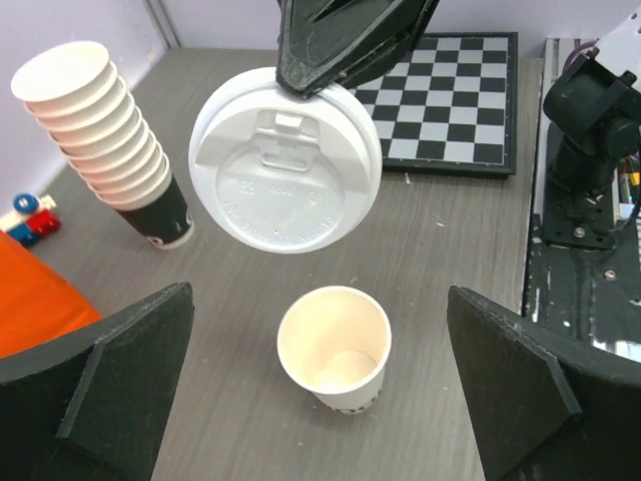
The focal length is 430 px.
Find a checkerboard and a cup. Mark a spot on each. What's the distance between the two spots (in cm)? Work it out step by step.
Checkerboard: pixel (440, 104), depth ≈ 60.9 cm
Cup: pixel (334, 338), depth ≈ 41.4 cm
Gap across the image ≈ 32.5 cm
Depth gap = 60.9 - 41.4 = 19.5 cm
Straight-line distance = √(gap across the image² + depth gap²) = √(32.5² + 19.5²) = 37.9 cm
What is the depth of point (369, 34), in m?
0.18
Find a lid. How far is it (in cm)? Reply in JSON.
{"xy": [283, 154], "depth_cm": 18.4}
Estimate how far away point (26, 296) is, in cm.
39.9
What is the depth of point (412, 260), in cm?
49.2
